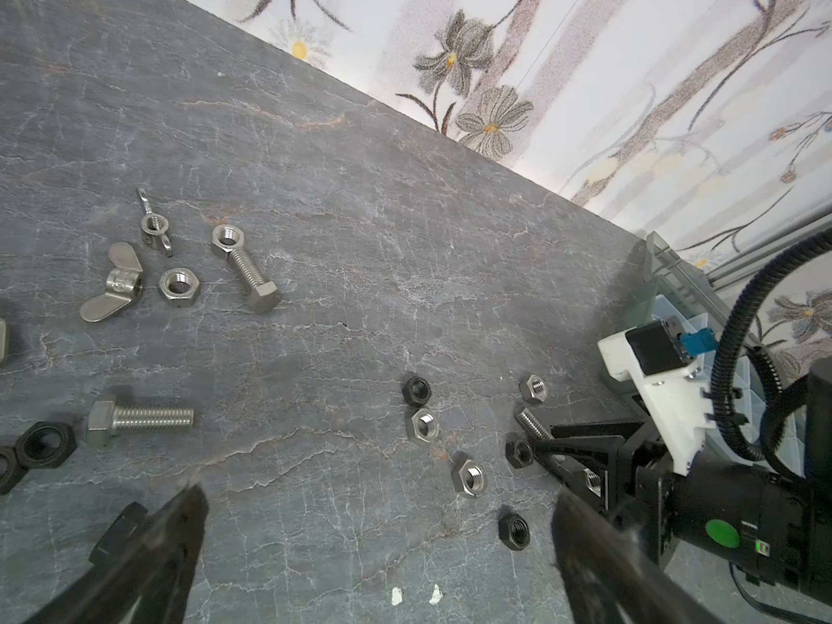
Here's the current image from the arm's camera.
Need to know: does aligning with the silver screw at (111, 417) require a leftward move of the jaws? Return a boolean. true
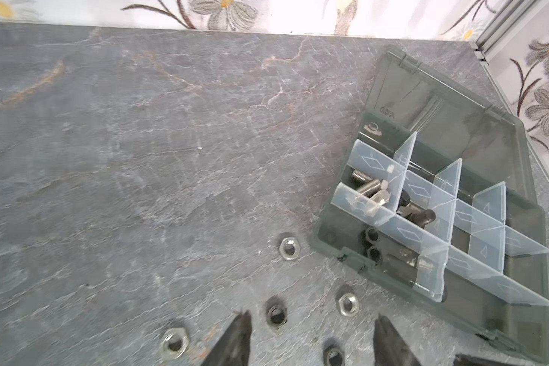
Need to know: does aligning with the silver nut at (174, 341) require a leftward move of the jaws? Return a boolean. true
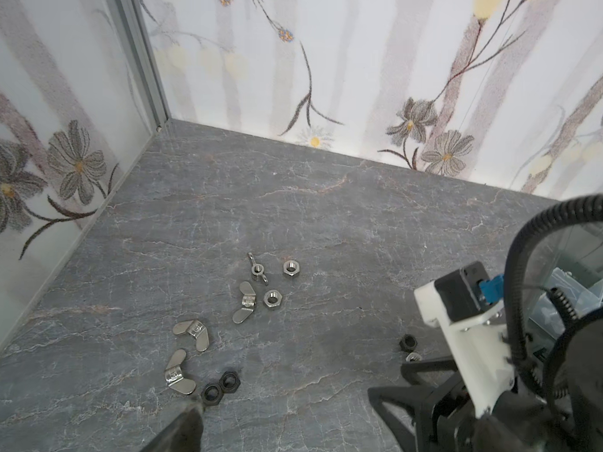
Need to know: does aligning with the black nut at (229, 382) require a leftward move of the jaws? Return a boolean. true
